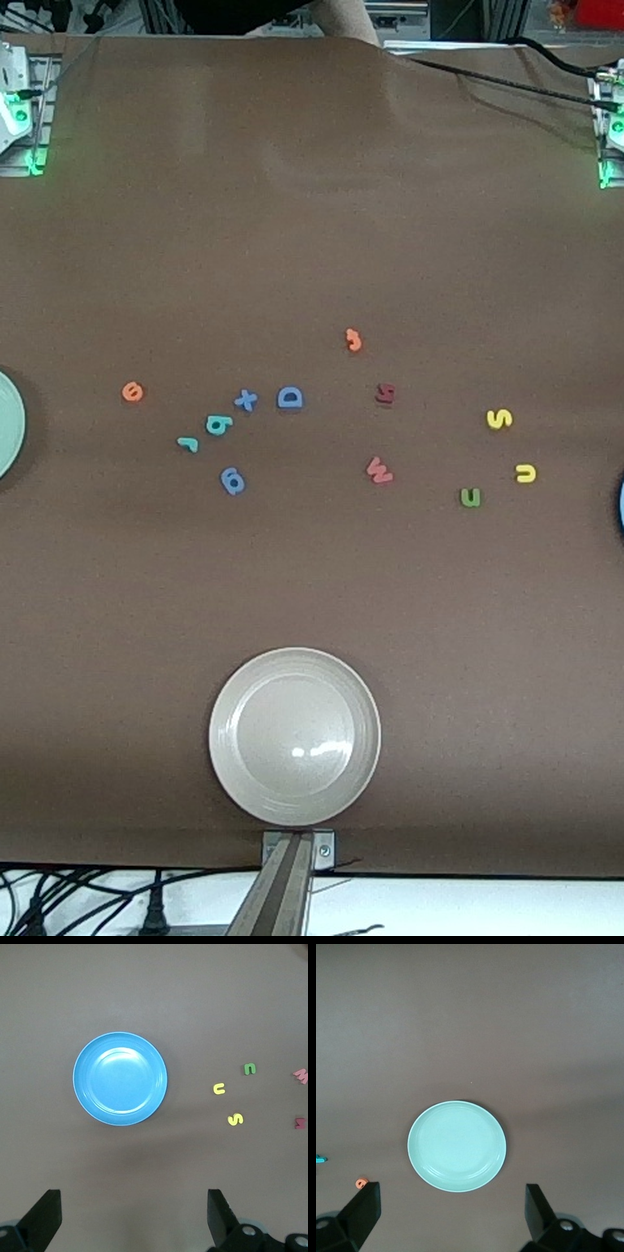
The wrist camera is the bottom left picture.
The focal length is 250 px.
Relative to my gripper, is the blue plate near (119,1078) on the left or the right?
Left
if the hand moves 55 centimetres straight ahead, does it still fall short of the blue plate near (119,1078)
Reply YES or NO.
NO
